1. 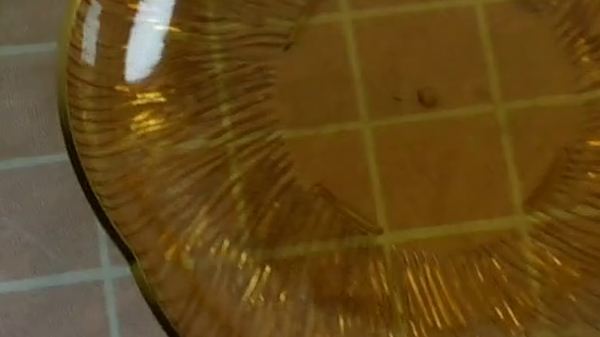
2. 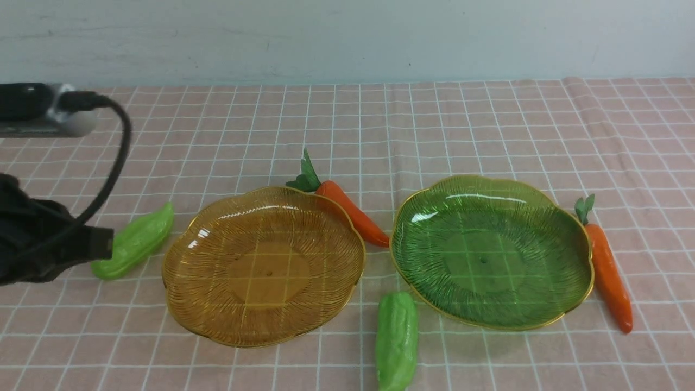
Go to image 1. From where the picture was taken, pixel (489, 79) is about 346 millimetres away.
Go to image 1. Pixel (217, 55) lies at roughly 326 millimetres from the camera.
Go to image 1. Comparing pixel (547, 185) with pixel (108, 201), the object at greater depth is pixel (547, 185).
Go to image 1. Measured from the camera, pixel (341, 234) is 325 millimetres away.
